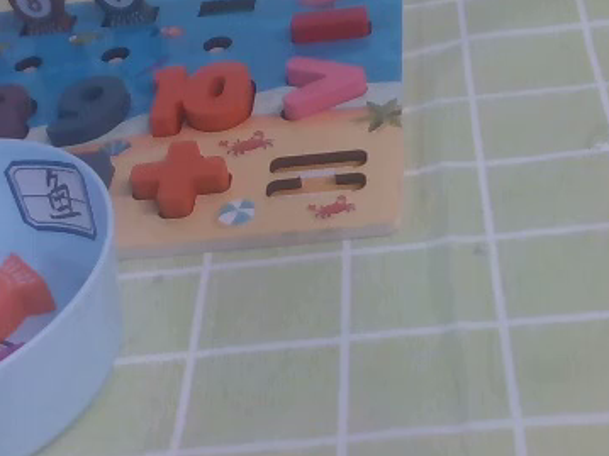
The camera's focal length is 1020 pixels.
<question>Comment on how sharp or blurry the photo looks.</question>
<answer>The photo looks soft and slightly blurry, with little fine detail.</answer>
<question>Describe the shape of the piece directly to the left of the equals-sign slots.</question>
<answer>It is a thick plus sign with four short, rounded arms.</answer>
<question>The board @ <380, 182> vs the point at <441, 14>, which is nearer the lens?</question>
<answer>the board @ <380, 182></answer>
<question>What distance is there between the board @ <380, 182> and the point at <487, 83>, in cm? A rough figure will do.</question>
<answer>7 cm</answer>
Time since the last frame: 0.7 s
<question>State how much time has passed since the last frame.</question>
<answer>0.7 s</answer>
<question>What is the direct line distance between the point at <180, 163> and the point at <399, 312>, in cm? A rough figure will do.</question>
<answer>12 cm</answer>
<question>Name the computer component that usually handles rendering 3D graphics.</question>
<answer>The GPU (graphics card)</answer>
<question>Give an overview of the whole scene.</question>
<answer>A sea-themed puzzle board with chunky number and symbol pieces lies on a pale green surface with a grid of white lines. A light blue round container with a Chinese character label sits at the left, holding a reddish-orange object and something purple.</answer>
